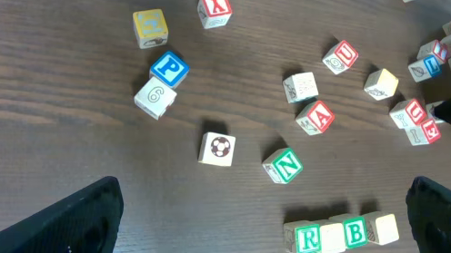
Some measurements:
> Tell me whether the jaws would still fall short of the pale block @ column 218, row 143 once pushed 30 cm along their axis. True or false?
False.
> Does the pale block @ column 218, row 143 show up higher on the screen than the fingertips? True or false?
True.
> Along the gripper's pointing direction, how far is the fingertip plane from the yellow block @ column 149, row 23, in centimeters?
Approx. 24.0 cm.
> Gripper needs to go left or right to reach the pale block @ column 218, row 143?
Left.
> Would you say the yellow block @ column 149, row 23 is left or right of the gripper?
Left.
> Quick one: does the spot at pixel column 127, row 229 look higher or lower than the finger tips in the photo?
Lower.
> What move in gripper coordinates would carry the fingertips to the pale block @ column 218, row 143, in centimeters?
Left by 4.5 cm; down by 11.1 cm; forward by 17.8 cm.
